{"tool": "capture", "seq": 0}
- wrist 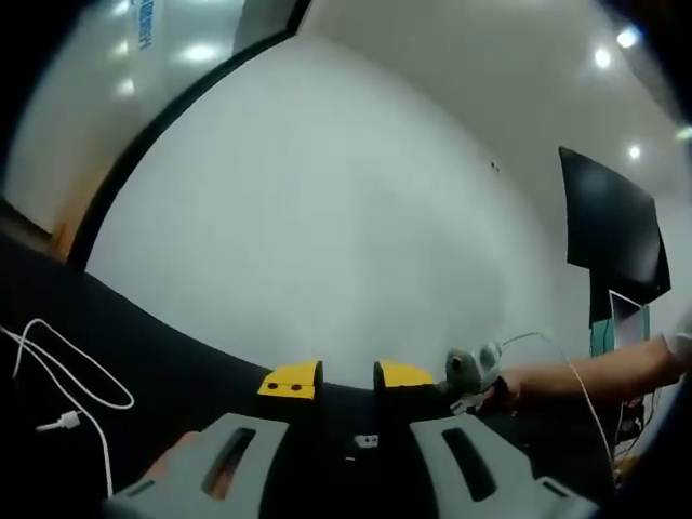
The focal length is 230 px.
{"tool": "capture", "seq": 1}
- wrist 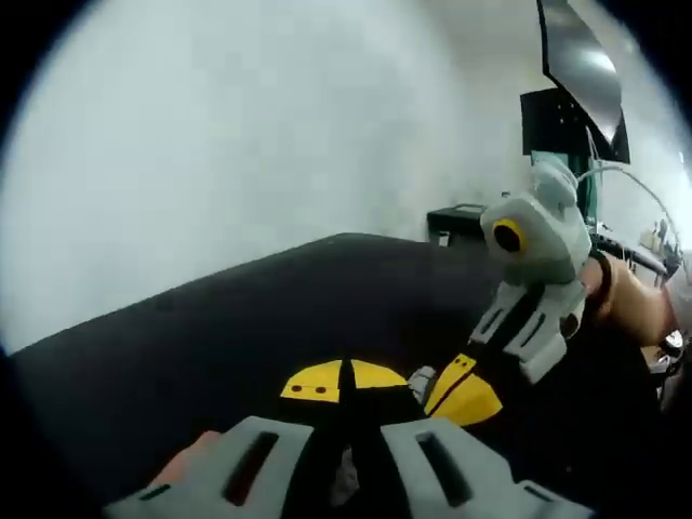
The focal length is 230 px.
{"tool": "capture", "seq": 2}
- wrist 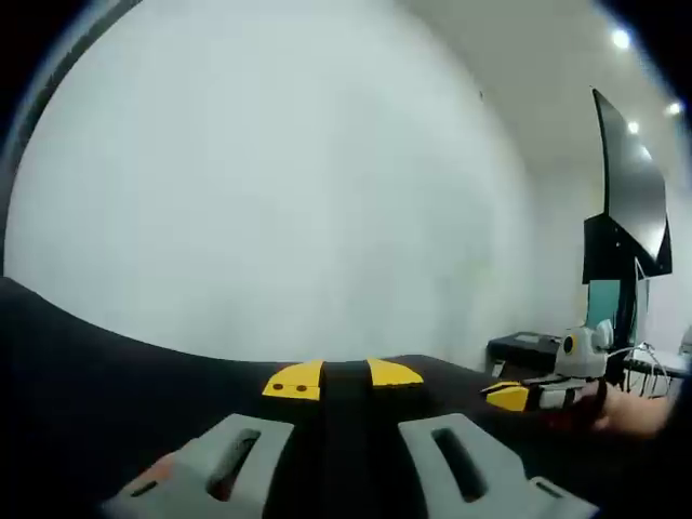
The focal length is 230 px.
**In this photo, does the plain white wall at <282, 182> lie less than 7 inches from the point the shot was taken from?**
No

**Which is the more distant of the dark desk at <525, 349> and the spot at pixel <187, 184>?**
dark desk at <525, 349>

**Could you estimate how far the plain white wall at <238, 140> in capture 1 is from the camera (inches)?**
14.0

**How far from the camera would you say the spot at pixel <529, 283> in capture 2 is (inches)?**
66.2

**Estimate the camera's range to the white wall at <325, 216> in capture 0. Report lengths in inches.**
27.8

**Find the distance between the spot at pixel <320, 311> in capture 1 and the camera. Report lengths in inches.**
10.5

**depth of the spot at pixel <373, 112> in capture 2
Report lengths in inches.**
21.0

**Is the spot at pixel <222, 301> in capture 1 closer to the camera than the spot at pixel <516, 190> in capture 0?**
Yes

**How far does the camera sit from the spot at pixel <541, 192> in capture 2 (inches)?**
68.6

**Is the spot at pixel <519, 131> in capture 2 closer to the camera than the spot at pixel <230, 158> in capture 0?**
No

